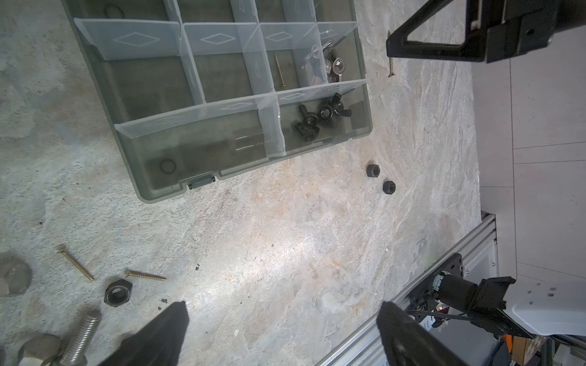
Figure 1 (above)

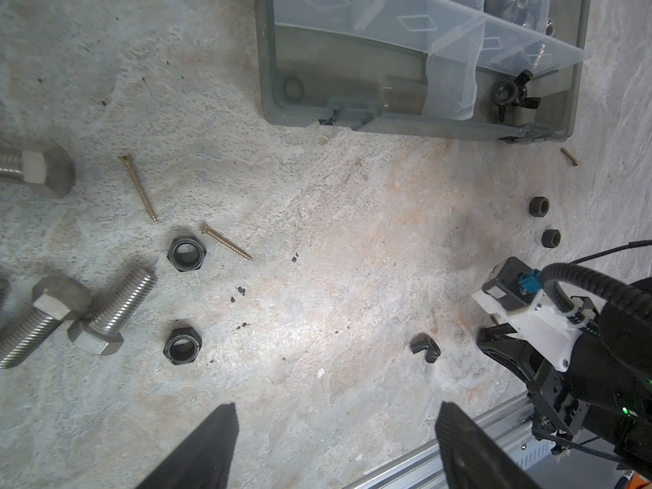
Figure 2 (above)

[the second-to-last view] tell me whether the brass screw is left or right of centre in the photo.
Left.
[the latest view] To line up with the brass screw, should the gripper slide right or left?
Left.
